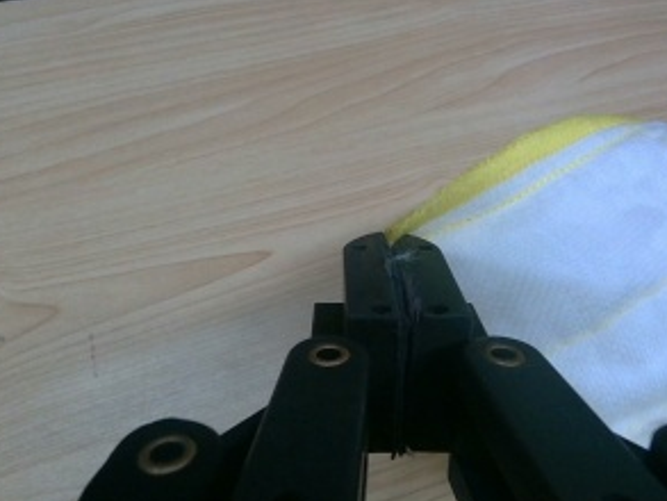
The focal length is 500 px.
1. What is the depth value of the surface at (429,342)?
The surface at (429,342) is at a depth of 79 millimetres.
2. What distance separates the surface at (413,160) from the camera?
The estimated depth of the surface at (413,160) from the camera is 206 millimetres.
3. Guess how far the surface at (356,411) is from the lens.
From the lens, the surface at (356,411) is about 62 millimetres away.
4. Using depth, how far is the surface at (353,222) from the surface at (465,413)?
The surface at (353,222) and the surface at (465,413) sit about 121 millimetres from each other.
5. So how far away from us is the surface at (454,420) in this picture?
The camera's distance to the surface at (454,420) comes out to 78 millimetres.
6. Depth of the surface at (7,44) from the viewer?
Seen from the camera, the surface at (7,44) lies at a depth of 245 millimetres.
